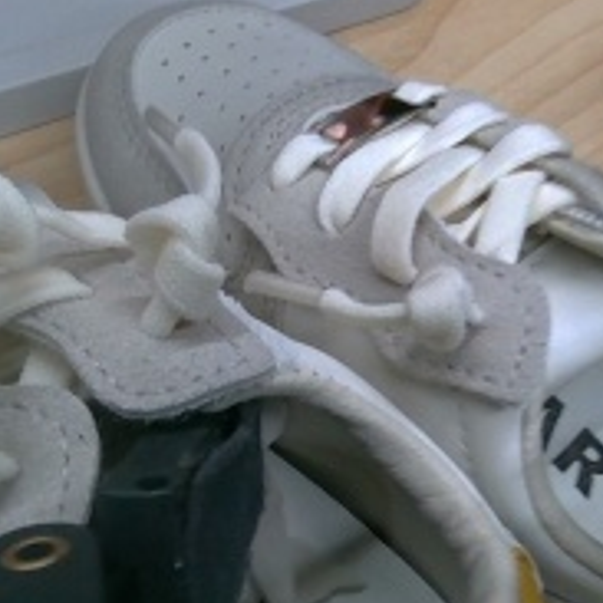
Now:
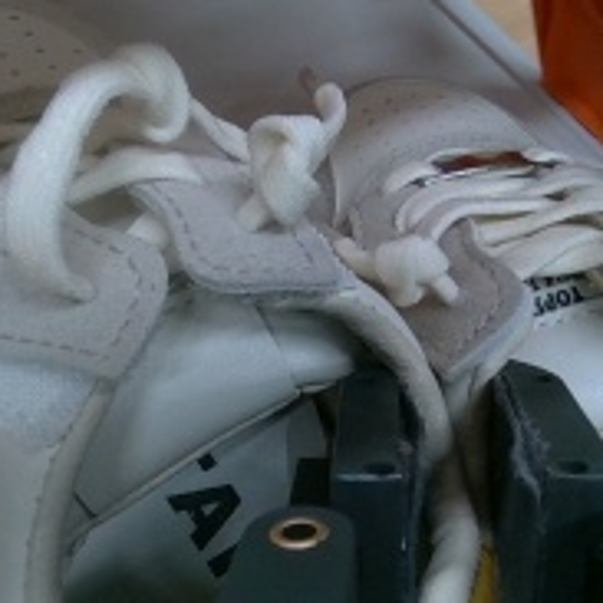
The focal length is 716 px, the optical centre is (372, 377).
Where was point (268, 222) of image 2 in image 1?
moved
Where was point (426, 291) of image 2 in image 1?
moved
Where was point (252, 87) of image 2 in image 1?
out of view
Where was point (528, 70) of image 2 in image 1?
out of view
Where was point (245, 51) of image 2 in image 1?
out of view
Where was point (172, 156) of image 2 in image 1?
moved
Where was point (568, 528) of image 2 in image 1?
on the gripper
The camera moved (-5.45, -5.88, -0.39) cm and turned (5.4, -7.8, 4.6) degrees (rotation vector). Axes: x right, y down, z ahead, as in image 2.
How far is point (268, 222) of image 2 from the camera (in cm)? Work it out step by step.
Match in image 1: it moved, so can't triangulate
Depth ≈ 9.6 cm
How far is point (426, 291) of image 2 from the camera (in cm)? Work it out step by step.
Match in image 1: it moved, so can't triangulate
Depth ≈ 10.9 cm
